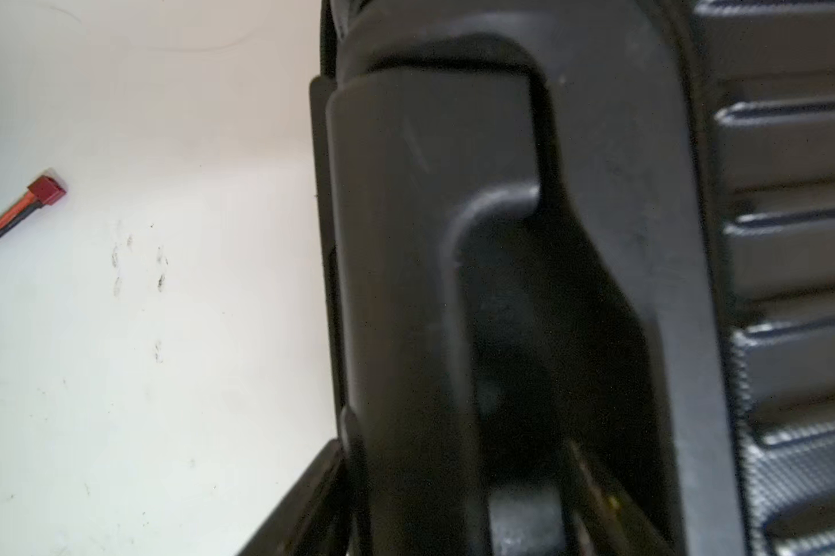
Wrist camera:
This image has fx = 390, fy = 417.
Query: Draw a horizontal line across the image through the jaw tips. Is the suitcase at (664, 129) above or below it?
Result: Above.
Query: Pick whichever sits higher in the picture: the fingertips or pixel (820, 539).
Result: The fingertips.
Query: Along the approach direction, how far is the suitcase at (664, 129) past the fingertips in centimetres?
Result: 1.8 cm.
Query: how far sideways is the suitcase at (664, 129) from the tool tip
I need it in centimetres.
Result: Right 4.2 cm.
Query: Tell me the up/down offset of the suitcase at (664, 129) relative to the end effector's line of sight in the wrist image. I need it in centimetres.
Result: Up 7.2 cm.
